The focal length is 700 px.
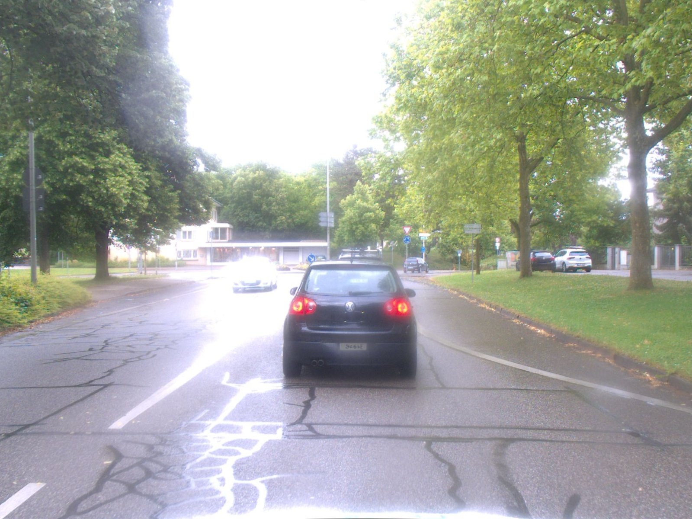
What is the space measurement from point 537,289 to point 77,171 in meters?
21.3

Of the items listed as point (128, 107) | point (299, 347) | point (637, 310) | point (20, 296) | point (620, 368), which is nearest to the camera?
point (299, 347)

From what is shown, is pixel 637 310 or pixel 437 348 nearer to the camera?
pixel 437 348

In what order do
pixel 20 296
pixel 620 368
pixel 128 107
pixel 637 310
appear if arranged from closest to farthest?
pixel 620 368 < pixel 128 107 < pixel 637 310 < pixel 20 296

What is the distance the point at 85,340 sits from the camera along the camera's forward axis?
44.6 ft

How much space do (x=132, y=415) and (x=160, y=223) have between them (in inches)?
1417

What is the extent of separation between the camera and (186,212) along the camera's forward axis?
4614cm

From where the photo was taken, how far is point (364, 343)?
8.35m

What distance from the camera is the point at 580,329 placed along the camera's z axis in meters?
13.8

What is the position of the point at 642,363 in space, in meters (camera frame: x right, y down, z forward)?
(4.36, 1.47, 10.20)

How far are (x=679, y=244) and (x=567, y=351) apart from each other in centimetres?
3902

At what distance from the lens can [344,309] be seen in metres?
8.39

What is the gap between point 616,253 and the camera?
183ft

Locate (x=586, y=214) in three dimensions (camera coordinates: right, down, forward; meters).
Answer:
(20.29, -3.61, 58.43)

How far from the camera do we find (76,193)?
3298 cm

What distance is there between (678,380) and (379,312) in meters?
4.00

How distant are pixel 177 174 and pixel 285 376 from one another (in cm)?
3757

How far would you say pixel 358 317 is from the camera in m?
8.42

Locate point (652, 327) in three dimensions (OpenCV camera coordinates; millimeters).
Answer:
(5894, 1251, 13324)

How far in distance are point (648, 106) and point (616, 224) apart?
4087 centimetres

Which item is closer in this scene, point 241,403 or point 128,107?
point 241,403

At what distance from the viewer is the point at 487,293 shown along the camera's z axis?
2727 cm

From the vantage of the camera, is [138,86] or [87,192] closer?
[138,86]
